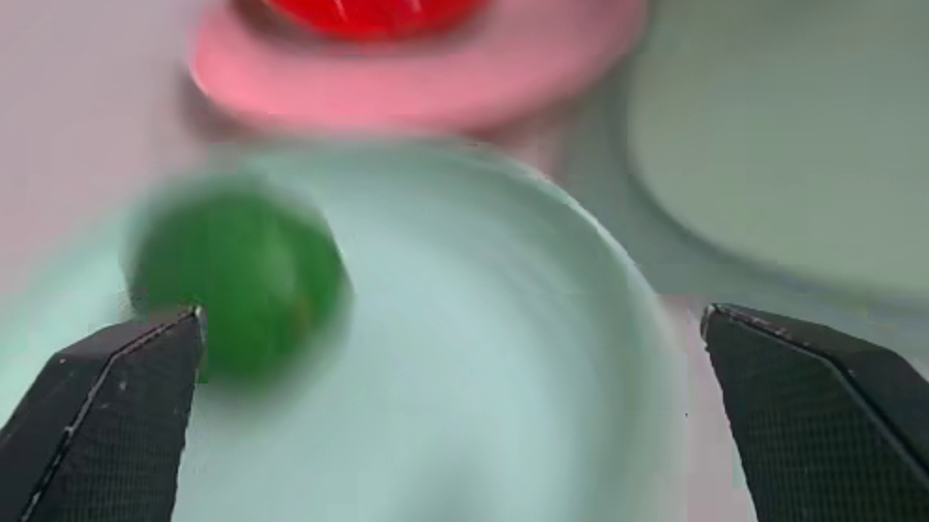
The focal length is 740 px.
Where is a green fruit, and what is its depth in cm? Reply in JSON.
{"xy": [235, 249], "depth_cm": 18.7}
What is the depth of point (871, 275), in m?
0.198
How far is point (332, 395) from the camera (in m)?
0.196
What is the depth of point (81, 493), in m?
0.066
